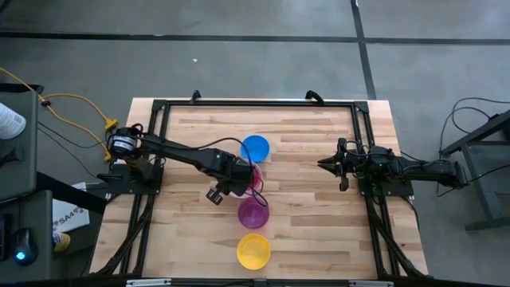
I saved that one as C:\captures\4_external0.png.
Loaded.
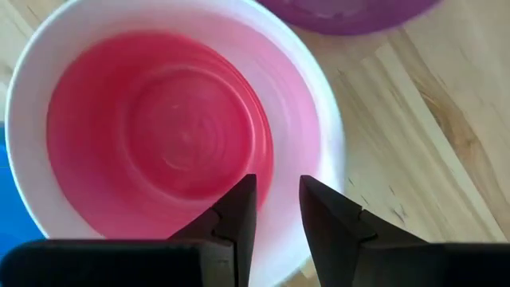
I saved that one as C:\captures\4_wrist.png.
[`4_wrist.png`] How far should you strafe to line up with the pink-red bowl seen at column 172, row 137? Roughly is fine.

Left: 7 centimetres

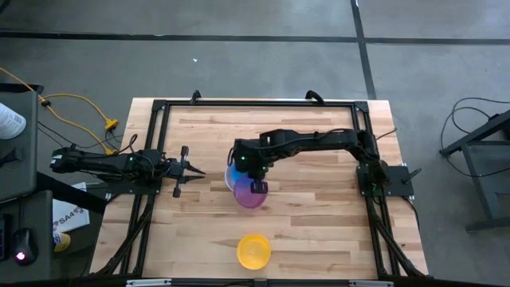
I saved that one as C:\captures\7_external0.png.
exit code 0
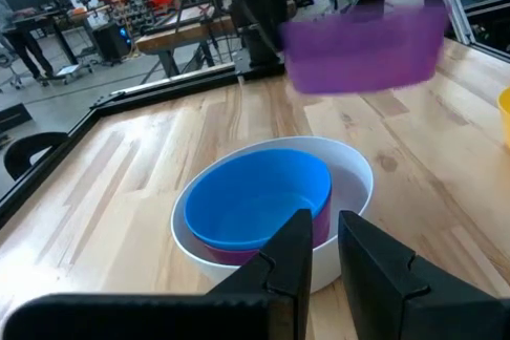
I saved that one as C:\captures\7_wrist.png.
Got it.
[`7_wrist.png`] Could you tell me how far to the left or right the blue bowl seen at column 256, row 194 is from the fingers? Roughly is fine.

Left: 5 centimetres

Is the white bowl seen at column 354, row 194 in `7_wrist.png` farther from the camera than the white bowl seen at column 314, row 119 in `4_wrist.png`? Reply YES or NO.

YES

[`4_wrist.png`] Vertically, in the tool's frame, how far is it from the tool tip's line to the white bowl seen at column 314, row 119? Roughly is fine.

Up: 2 centimetres

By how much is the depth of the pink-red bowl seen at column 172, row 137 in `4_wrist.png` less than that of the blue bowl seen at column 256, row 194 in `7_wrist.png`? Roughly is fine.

16 centimetres

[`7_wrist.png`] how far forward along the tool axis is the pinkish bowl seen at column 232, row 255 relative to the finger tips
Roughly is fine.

11 centimetres

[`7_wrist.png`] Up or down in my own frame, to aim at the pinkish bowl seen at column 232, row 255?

Down

